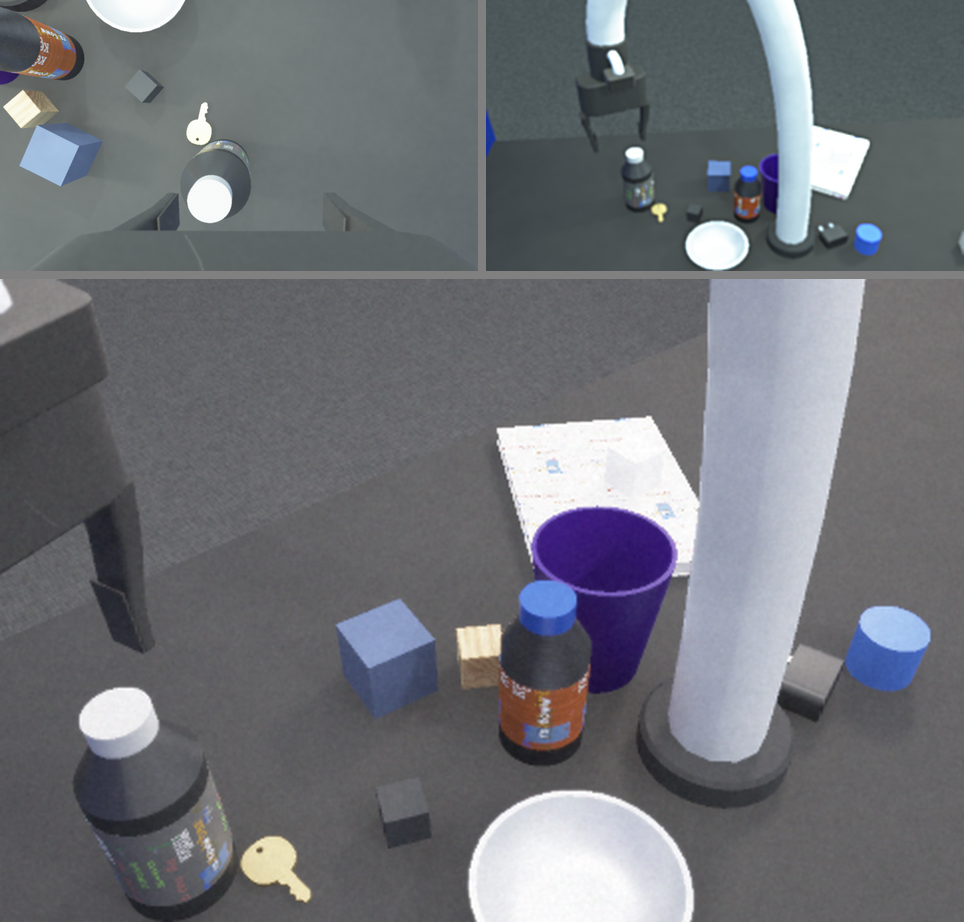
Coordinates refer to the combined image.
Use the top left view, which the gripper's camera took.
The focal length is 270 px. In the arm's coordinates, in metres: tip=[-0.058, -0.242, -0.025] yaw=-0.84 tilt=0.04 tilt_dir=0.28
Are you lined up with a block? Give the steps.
Block: at (30, 108)
Where the gripper would land: (248, 177)
Error right in the image ≈ -0.224 m
Error up in the image ≈ 0.061 m
Image right, in the arm's axes = (cos(yaw), sin(yaw)) = (cos(-0.84), sin(-0.84)) = (0.667, -0.745)
Image up, in the arm's axes = (-sin(yaw), cos(yaw)) = (0.745, 0.667)
Move = error right · image right + error up · image up = -0.224 · (0.667, -0.745) + 0.061 · (0.745, 0.667) = (-0.104, 0.208) m
New position = tip + move = (-0.058, -0.242) + (-0.104, 0.208) = (-0.162, -0.034) m
Length of the move = √((-0.104)² + 0.208²) = 0.233 m
Lined up (within 0.02 m)? 0.233 ≥ 0.02, so no
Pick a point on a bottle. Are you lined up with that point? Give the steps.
Bottle: at (217, 181)
Where the gripper would land: (248, 177)
Error right in the image ≈ -0.022 m
Error up in the image ≈ 0.007 m
Image right, in the arm's axes = (cos(yaw), sin(yaw)) = (cos(-0.84), sin(-0.84)) = (0.667, -0.745)
Image up, in the arm's axes = (-sin(yaw), cos(yaw)) = (0.745, 0.667)
Move = error right · image right + error up · image up = -0.022 · (0.667, -0.745) + 0.007 · (0.745, 0.667) = (-0.009, 0.021) m
New position = tip + move = (-0.058, -0.242) + (-0.009, 0.021) = (-0.067, -0.221) m
Length of the move = √((-0.009)² + 0.021²) = 0.023 m
Lined up (within 0.02 m)? 0.023 ≥ 0.02, so no
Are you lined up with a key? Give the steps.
Key: at (199, 128)
Where the gripper would land: (248, 177)
Error right in the image ≈ -0.053 m
Error up in the image ≈ 0.035 m
Image right, in the arm's axes = (cos(yaw), sin(yaw)) = (cos(-0.84), sin(-0.84)) = (0.667, -0.745)
Image up, in the arm's axes = (-sin(yaw), cos(yaw)) = (0.745, 0.667)
Move = error right · image right + error up · image up = -0.053 · (0.667, -0.745) + 0.035 · (0.745, 0.667) = (-0.009, 0.063) m
New position = tip + move = (-0.058, -0.242) + (-0.009, 0.063) = (-0.067, -0.179) m
Length of the move = √((-0.009)² + 0.063²) = 0.064 m
Lined up (within 0.02 m)? 0.064 ≥ 0.02, so no
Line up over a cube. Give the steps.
Cube: at (144, 86)
Where the gripper would land: (248, 177)
Error right in the image ≈ -0.106 m
Error up in the image ≈ 0.081 m
Image right, in the arm's axes = (cos(yaw), sin(yaw)) = (cos(-0.84), sin(-0.84)) = (0.667, -0.745)
Image up, in the arm's axes = (-sin(yaw), cos(yaw)) = (0.745, 0.667)
Move = error right · image right + error up · image up = -0.106 · (0.667, -0.745) + 0.081 · (0.745, 0.667) = (-0.010, 0.133) m
New position = tip + move = (-0.058, -0.242) + (-0.010, 0.133) = (-0.068, -0.109) m
Length of the move = √((-0.010)² + 0.133²) = 0.133 m
Lined up before the move (within 0.02 m)? 0.133 ≥ 0.02, so no
